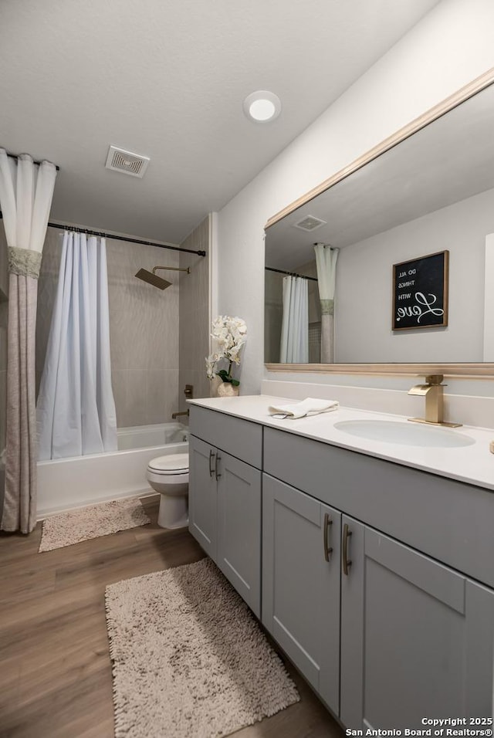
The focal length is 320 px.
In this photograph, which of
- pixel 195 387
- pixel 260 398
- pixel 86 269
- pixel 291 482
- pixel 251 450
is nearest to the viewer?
pixel 291 482

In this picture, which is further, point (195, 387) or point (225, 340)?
point (195, 387)

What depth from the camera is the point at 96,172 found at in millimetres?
2162

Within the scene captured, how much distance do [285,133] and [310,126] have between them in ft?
0.49

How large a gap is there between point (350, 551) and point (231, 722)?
660mm

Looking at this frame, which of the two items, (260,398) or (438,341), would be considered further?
(260,398)

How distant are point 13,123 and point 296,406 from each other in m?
2.13

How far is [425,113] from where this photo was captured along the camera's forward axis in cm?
116

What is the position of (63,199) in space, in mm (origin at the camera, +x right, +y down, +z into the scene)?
(-1454, -1344, 2537)

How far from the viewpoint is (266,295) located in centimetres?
203

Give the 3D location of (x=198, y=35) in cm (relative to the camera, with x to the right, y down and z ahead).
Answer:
(-19, -133, 127)

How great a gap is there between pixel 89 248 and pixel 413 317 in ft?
8.18

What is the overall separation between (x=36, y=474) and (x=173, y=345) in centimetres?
179

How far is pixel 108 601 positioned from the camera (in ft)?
4.63

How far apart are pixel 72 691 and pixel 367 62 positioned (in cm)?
261

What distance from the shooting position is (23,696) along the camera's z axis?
1020 millimetres

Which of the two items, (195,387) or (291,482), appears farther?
(195,387)

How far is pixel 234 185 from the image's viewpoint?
2301 mm

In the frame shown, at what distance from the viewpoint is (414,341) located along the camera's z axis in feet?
4.02

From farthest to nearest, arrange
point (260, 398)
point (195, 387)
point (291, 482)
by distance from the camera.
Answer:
point (195, 387) → point (260, 398) → point (291, 482)

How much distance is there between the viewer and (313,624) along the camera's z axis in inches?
36.0

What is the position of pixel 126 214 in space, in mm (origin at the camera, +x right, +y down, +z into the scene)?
(-1044, -1339, 2781)

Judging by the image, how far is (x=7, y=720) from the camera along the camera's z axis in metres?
0.95
